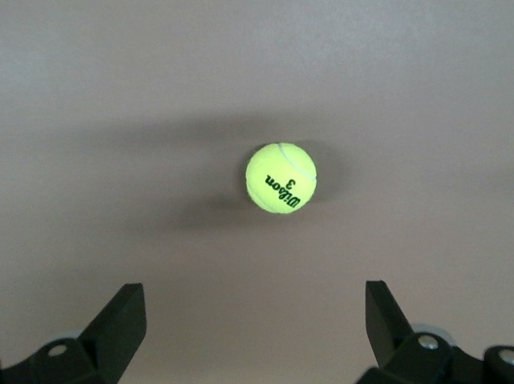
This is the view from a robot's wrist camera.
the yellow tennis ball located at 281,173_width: 6.5 centimeters.
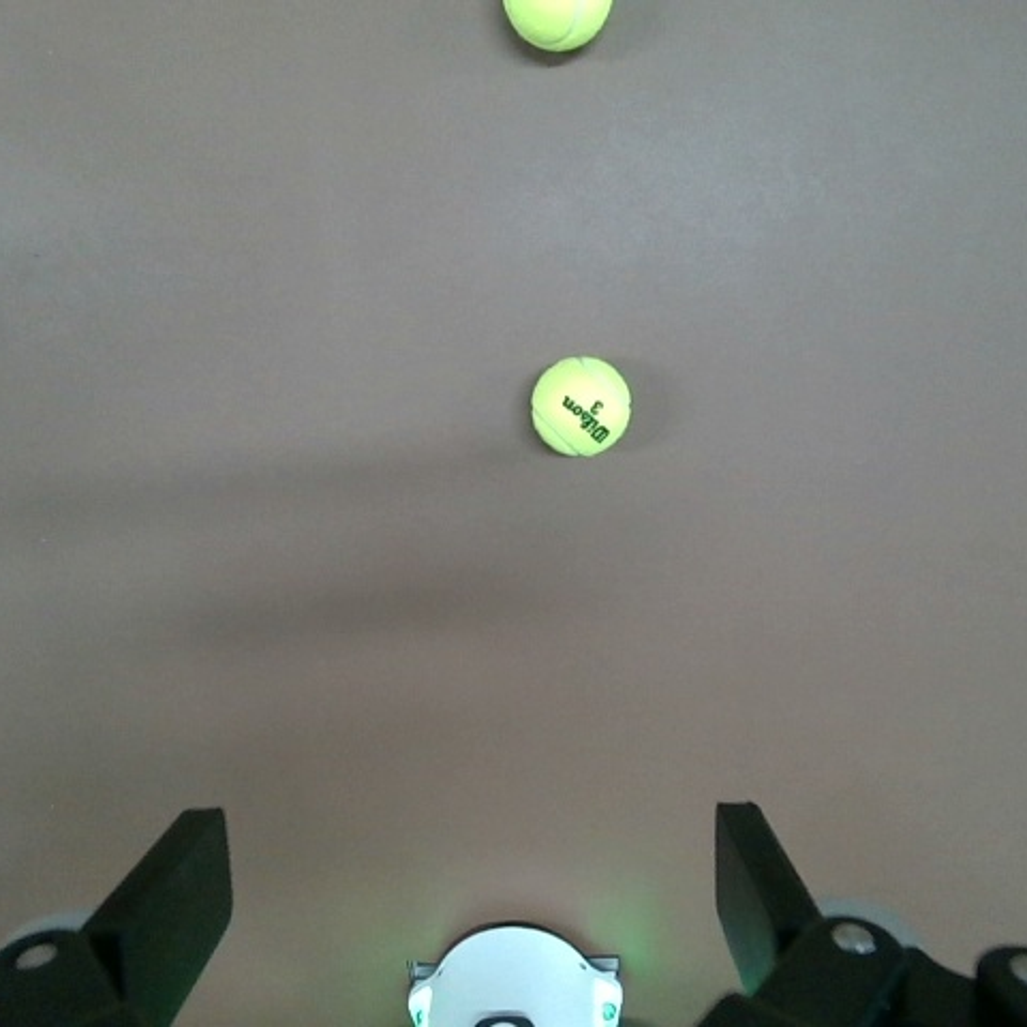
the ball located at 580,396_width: 6.6 centimeters.
